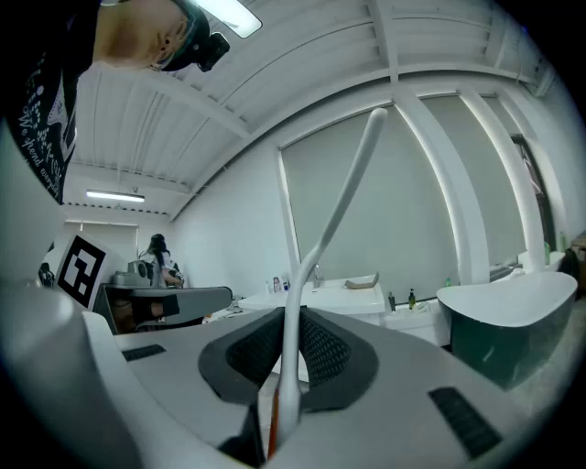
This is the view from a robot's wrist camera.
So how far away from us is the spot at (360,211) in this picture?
The spot at (360,211) sits about 127 cm away.
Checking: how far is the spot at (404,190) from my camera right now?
Around 108 cm.
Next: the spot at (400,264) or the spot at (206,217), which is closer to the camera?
The spot at (400,264) is nearer the lens.
